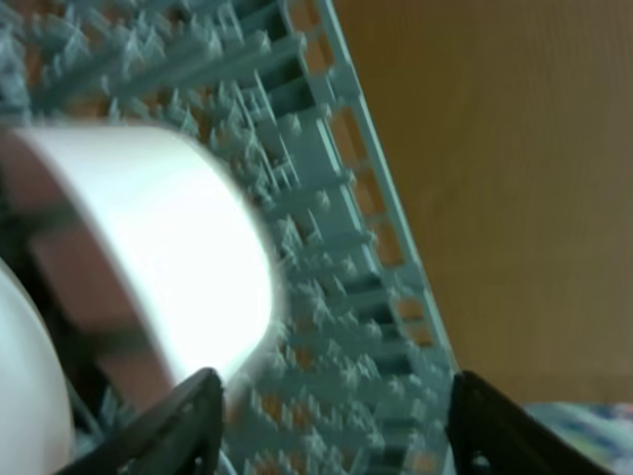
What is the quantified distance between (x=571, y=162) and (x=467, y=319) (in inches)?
9.41

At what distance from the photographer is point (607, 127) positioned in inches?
16.89

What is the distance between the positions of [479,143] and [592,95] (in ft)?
0.398

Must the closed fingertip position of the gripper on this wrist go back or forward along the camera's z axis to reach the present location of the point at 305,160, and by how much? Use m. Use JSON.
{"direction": "forward", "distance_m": 0.260}

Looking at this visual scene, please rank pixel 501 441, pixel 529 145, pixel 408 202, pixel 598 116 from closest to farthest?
1. pixel 501 441
2. pixel 598 116
3. pixel 529 145
4. pixel 408 202

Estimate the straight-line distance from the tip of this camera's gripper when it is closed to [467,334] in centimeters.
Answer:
53.5

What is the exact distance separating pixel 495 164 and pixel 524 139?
41 mm

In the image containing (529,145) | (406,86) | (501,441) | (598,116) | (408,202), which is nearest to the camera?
(501,441)

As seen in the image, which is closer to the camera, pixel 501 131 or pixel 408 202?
pixel 501 131

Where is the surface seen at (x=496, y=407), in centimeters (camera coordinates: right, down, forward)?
(3.1, 2.9, 7.3)

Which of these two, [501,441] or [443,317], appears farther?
[443,317]

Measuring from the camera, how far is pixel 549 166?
466 mm

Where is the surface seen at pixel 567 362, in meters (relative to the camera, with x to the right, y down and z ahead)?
(0.319, 0.158, 0.526)

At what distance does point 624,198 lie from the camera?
0.441 metres

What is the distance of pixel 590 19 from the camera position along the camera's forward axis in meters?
0.408

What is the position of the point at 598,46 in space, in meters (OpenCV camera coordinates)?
(0.283, -0.191, 0.412)

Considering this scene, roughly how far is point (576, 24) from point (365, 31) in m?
0.229

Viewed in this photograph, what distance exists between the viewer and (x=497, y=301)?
1.786ft

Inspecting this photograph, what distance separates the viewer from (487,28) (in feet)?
1.485

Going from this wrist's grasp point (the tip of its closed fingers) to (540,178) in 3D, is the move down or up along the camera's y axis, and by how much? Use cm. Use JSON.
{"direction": "up", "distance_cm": 10.1}

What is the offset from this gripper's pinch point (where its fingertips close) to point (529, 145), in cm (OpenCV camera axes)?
(23.6, -13.8, 37.4)

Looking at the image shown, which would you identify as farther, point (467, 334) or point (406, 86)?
point (467, 334)

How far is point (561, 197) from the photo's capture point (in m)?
0.470

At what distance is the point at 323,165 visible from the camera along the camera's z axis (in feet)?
1.162

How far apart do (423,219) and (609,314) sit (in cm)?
24.4

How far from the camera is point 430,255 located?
22.33 inches

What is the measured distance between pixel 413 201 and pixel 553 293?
0.670ft
